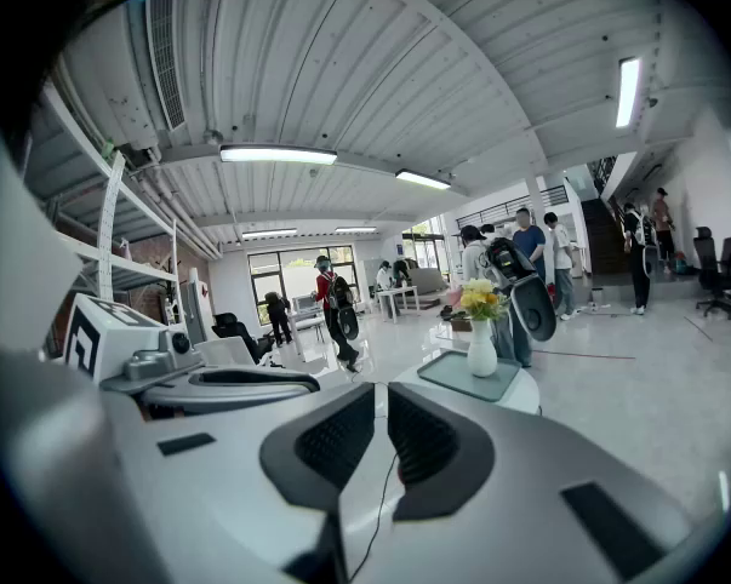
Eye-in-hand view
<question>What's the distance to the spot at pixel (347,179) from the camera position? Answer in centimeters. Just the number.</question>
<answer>283.0</answer>
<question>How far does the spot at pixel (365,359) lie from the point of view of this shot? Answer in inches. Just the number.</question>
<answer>98.6</answer>
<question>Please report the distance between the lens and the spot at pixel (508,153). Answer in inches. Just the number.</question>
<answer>82.8</answer>
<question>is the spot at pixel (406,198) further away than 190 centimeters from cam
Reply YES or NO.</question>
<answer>YES</answer>
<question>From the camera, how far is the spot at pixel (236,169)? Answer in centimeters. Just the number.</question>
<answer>190.1</answer>
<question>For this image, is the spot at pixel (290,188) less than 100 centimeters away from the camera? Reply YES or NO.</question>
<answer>NO</answer>
